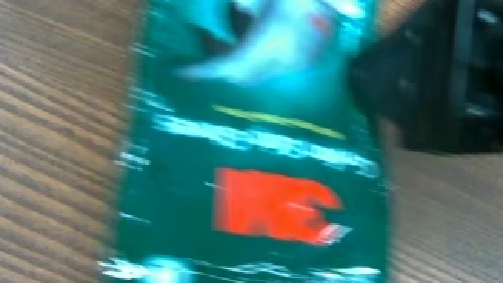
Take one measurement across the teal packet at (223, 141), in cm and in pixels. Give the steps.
Real span ≈ 12.8 cm
Edges: (126, 141), (377, 141)
Span in pixels = 377 - 126 = 251 px
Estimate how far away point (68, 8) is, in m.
0.229
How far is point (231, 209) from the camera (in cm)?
22.7
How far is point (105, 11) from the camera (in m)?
0.236
